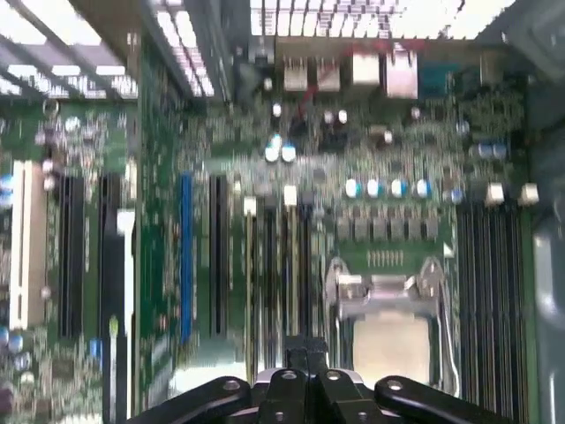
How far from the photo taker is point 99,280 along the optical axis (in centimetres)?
19.3

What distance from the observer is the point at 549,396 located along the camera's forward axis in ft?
0.650

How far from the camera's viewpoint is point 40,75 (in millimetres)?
168

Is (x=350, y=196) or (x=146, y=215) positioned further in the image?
(x=350, y=196)

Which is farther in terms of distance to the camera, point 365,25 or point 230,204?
point 230,204

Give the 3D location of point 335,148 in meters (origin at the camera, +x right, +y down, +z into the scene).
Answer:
(0.032, -0.040, 0.204)

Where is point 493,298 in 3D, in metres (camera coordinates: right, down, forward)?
(0.125, 0.048, 0.203)

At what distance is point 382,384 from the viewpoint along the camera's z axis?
110 mm

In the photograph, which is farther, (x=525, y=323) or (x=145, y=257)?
(x=525, y=323)

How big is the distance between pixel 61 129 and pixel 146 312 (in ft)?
0.431

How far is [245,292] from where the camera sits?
19.8cm

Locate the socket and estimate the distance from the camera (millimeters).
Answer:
[388, 339], 194 millimeters

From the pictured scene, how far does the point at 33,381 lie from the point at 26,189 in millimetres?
105

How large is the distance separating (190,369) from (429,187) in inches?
6.78

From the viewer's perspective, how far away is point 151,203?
14.0 centimetres

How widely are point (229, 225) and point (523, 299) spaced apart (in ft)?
0.578

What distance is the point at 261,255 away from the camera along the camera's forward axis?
0.651 ft

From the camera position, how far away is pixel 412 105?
201 millimetres
